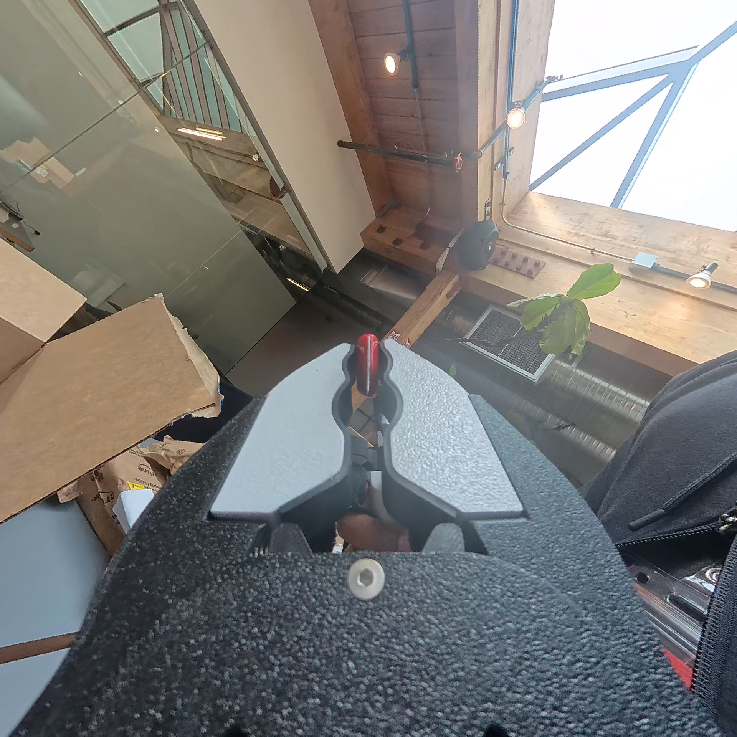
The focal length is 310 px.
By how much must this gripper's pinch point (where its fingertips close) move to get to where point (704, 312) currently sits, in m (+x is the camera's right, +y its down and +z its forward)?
(2.202, -0.357, 1.884)

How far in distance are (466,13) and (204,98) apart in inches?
65.05

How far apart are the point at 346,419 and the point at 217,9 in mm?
2887

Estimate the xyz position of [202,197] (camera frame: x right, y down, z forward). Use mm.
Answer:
(-1239, -1274, 2303)

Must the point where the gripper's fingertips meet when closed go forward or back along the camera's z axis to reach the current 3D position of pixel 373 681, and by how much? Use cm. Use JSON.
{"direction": "back", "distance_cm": 10.4}

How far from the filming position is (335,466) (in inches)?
2.87

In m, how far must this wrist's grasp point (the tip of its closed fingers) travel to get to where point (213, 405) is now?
0.140

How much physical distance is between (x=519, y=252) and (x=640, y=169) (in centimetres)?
110.9

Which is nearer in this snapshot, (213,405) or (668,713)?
(668,713)

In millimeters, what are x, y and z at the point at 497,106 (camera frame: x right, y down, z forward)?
(841, -1713, 2019)

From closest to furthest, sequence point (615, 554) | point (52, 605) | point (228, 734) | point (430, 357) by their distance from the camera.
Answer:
point (228, 734), point (615, 554), point (52, 605), point (430, 357)

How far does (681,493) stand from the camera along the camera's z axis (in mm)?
233

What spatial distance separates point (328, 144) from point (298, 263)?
1.065 metres

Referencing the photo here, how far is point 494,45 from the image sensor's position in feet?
5.734

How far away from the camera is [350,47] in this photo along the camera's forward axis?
2378mm

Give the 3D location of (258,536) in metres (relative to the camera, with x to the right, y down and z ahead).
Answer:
(-0.021, 0.033, 0.060)

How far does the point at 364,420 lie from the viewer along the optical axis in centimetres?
318.1

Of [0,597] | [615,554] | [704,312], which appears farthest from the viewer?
[704,312]

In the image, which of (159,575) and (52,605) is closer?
(159,575)

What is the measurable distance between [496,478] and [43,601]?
0.705 m

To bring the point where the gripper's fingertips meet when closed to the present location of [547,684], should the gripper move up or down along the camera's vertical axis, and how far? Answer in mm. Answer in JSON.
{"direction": "down", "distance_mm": 50}

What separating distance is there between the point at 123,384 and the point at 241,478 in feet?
0.909

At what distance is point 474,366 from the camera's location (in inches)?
132.10

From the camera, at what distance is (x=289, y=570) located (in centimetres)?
5.1

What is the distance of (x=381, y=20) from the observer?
2.163m

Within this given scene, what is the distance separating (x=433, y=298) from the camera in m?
2.761

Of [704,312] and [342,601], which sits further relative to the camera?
[704,312]
